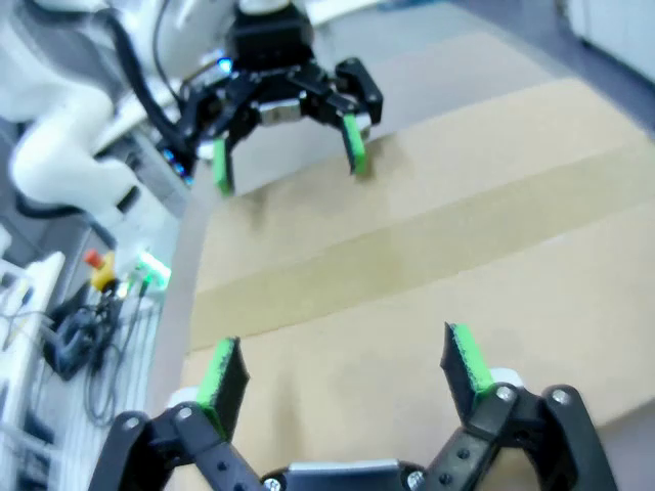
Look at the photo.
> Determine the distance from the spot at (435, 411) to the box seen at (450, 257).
8.1 cm
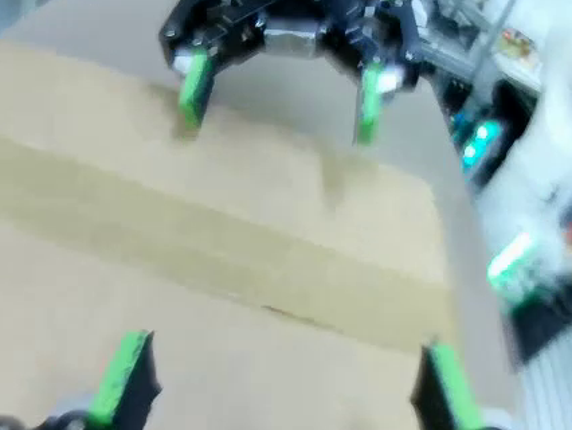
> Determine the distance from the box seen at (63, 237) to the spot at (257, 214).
9.5 cm
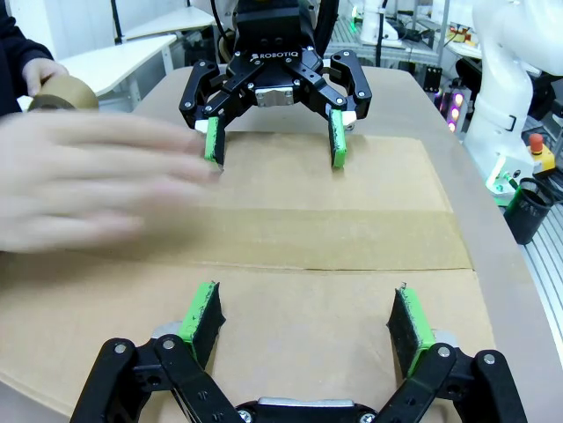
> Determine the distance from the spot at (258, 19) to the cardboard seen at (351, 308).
21.4 cm
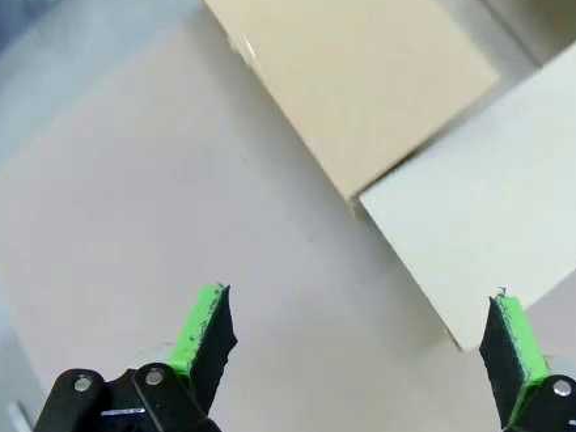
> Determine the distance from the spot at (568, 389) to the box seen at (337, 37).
27.3 cm
